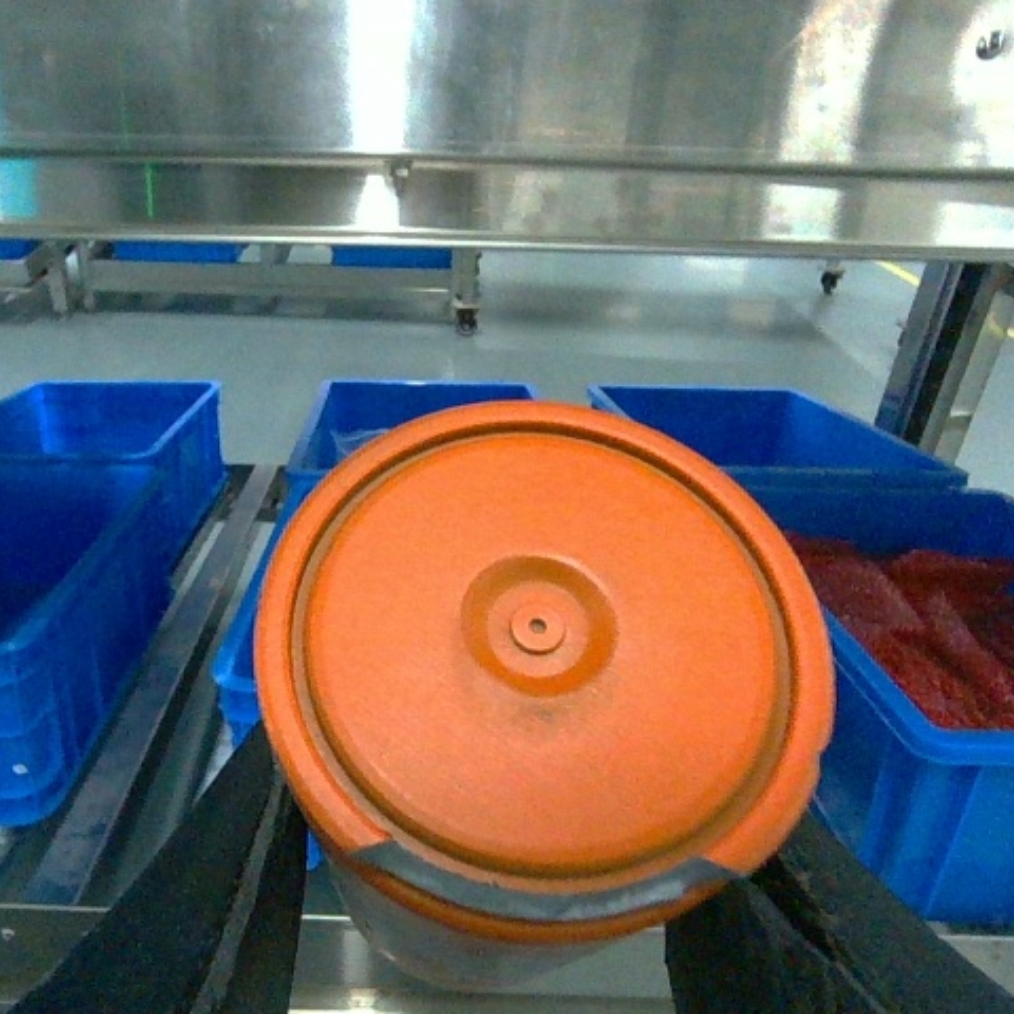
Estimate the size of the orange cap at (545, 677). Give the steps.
Actual span ≈ 4.1 cm
Edge pixels: (417, 421), (665, 916)
Span in the image = √((665 - 417)² + (916 - 421)²) = 554 px
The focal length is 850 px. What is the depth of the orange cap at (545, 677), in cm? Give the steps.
Distance from the camera = focal length × actual span / span in the image = 850 × 4.1 / 554 = 6.3 cm
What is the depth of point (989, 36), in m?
0.292
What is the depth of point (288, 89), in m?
0.301
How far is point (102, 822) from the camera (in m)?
0.637
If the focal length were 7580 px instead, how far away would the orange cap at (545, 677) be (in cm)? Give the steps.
Distance from the camera = focal length × actual span / span in the image = 7580 × 4.1 / 554 = 56.1 cm
